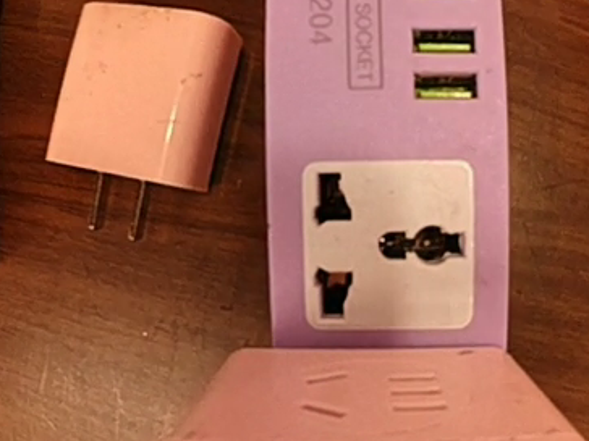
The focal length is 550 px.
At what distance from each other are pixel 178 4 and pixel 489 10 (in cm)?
9.1

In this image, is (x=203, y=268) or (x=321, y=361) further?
(x=203, y=268)

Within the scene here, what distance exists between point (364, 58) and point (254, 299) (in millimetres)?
71

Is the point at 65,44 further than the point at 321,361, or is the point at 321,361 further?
the point at 65,44

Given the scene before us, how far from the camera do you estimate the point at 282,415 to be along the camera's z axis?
7.6 centimetres

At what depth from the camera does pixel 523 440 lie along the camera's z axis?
63 mm

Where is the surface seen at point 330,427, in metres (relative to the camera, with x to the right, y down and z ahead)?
(0.005, 0.029, 0.073)

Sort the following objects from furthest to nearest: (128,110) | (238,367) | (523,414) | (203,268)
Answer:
1. (203,268)
2. (128,110)
3. (238,367)
4. (523,414)

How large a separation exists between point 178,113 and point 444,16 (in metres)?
0.062

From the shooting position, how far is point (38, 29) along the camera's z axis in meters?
0.159

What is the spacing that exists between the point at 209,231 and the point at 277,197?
0.143ft

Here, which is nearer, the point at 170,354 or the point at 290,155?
the point at 290,155

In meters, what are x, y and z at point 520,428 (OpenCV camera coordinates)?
(0.030, 0.029, 0.067)

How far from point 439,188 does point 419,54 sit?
1.09 inches

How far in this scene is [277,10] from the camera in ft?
0.362

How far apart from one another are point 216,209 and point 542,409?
3.97 inches

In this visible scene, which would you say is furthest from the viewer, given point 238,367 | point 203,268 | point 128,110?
point 203,268

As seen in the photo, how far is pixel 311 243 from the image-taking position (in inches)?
4.32

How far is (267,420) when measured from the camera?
0.075 meters

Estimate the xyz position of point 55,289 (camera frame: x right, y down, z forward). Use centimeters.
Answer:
(-7.3, 2.0, 15.6)

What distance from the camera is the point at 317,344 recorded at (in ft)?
0.364

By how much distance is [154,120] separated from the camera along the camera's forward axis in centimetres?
12.4

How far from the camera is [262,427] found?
73mm
